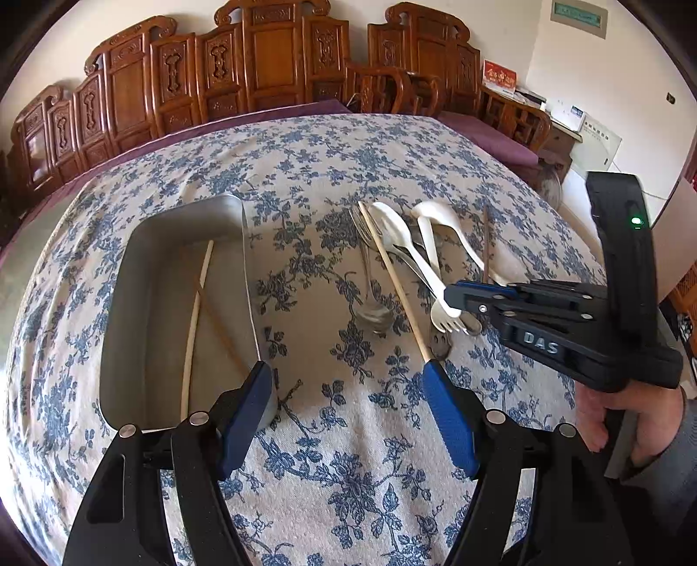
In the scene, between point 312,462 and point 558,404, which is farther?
point 558,404

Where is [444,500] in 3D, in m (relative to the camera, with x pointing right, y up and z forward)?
(0.067, -0.141, 0.136)

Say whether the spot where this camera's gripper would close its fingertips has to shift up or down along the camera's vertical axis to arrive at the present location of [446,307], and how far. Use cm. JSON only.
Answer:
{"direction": "up", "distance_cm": 2.5}

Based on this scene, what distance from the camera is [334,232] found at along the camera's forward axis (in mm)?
281

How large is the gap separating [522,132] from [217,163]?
1.397 metres

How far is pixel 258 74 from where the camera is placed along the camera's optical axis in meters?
0.830

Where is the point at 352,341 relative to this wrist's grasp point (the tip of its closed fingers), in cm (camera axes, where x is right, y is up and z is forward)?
(0.4, -0.1, 7.9)

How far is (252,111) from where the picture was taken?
94.6 centimetres

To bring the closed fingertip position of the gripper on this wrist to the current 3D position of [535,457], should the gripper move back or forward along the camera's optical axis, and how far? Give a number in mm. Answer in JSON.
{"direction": "back", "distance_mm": 70}

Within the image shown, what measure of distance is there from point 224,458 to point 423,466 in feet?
0.469

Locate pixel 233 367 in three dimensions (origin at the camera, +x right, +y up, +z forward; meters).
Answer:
(-0.088, -0.054, 0.187)

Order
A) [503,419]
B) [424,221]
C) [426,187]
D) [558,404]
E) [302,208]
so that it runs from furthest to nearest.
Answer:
[426,187] → [302,208] → [424,221] → [558,404] → [503,419]

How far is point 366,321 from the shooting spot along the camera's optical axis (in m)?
0.220

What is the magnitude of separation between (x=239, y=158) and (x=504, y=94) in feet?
5.547

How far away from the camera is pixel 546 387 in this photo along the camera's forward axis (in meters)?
0.187

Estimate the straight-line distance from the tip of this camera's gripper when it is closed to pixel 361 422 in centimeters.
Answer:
6.7

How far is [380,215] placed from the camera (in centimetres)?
29.0

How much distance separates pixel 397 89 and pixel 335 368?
0.816m

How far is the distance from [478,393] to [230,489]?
0.198 meters

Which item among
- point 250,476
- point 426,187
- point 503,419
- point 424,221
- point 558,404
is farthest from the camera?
point 426,187

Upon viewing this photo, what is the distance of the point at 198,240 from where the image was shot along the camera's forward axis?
254mm

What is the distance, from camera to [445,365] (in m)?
0.200

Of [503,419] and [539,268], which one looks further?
[539,268]

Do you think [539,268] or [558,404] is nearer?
[558,404]

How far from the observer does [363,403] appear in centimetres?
18.0

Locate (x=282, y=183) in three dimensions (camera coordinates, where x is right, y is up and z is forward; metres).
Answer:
(-0.091, 0.156, 0.340)

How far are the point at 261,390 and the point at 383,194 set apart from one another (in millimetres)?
303
